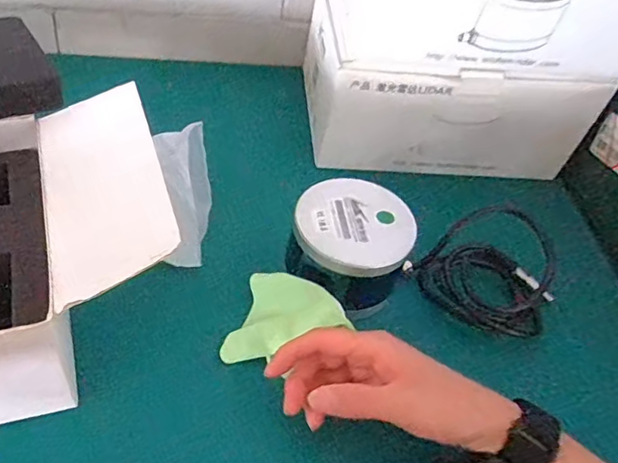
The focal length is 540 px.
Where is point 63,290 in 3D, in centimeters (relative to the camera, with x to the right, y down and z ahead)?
(-15.3, 3.7, 31.1)

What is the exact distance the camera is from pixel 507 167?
65.8 cm

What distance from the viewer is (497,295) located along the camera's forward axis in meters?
0.523

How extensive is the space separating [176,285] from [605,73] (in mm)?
448

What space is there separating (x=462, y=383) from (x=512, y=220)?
20.2 cm

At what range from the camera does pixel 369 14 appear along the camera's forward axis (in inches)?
21.04

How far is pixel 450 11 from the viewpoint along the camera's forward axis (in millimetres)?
505

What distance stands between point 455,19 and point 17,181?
0.399m

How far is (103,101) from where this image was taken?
1.372ft

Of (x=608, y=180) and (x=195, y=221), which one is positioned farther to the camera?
(x=608, y=180)

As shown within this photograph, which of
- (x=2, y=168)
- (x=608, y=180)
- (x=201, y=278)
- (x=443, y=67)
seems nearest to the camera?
(x=2, y=168)

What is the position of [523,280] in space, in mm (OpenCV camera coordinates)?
(184, 45, 532)

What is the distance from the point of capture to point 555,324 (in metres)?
0.524

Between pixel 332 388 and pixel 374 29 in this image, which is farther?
pixel 374 29

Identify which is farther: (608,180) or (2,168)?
(608,180)

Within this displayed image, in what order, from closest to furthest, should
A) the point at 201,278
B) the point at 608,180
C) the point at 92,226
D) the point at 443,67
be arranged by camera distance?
the point at 92,226 → the point at 201,278 → the point at 443,67 → the point at 608,180

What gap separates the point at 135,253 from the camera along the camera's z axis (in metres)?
0.326

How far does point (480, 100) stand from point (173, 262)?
34.1cm

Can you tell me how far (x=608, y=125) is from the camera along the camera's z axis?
611mm

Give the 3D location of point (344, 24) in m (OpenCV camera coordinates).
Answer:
(0.029, -0.202, 0.553)

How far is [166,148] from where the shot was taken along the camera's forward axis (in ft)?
1.722

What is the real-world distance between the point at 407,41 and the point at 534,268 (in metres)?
0.235

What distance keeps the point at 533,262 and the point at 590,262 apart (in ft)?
0.245
